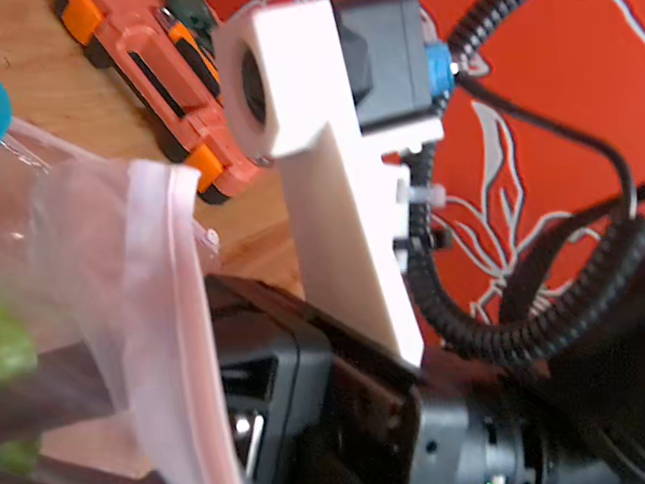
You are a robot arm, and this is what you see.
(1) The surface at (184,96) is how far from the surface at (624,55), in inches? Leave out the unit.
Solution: 18.4
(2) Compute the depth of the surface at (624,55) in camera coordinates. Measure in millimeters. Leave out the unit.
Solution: 638
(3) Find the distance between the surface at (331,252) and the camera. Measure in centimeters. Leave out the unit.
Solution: 16.0
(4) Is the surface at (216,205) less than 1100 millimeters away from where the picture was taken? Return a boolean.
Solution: True
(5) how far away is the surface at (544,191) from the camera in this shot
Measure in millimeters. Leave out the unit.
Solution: 714
